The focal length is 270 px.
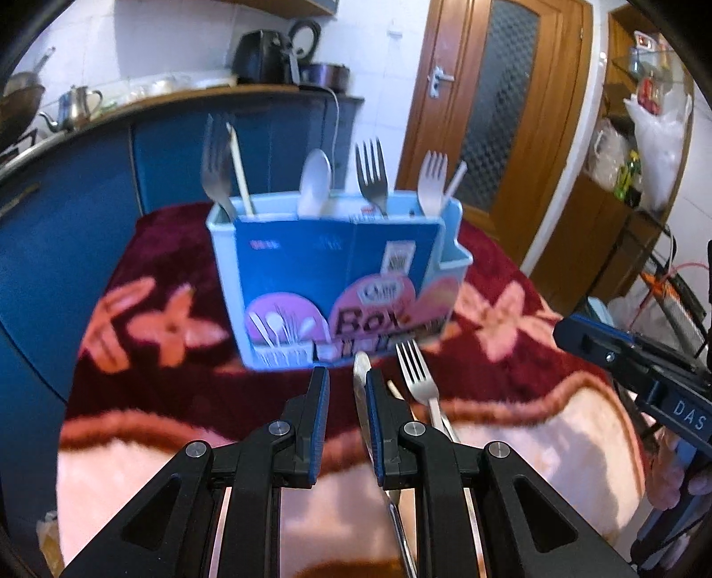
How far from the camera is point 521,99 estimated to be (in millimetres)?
871

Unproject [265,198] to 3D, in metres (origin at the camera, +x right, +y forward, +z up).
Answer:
(-0.061, 0.184, 0.077)

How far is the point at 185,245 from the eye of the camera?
0.991 feet

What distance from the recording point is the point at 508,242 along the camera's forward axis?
1.378 meters

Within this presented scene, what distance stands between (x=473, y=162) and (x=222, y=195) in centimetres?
142.9

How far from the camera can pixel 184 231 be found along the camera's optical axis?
324mm

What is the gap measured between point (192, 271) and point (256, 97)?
615 millimetres

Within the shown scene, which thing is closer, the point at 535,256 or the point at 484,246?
the point at 484,246

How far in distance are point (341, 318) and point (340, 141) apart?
1.319 meters

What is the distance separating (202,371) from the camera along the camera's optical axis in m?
0.186

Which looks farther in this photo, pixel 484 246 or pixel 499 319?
pixel 484 246

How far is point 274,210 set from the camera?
18.9 centimetres

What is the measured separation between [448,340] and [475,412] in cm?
8.0

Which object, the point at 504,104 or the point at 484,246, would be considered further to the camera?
the point at 504,104

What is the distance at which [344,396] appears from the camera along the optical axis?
19.3cm

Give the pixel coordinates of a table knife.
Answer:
(363, 400)

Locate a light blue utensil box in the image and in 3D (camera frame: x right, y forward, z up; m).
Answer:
[338,276], at (-0.006, 0.161, 0.016)

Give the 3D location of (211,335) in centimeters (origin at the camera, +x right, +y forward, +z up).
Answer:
(-12.4, 22.3, -2.8)

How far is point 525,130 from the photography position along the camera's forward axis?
96.7 cm
